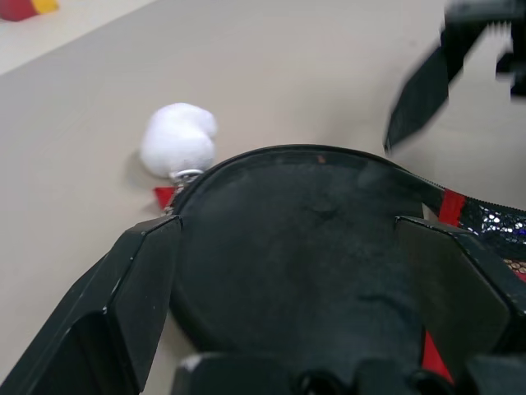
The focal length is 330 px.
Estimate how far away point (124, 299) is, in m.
0.06
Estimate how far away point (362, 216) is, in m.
0.20
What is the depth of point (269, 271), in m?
0.17
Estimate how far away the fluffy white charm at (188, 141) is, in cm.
25.0
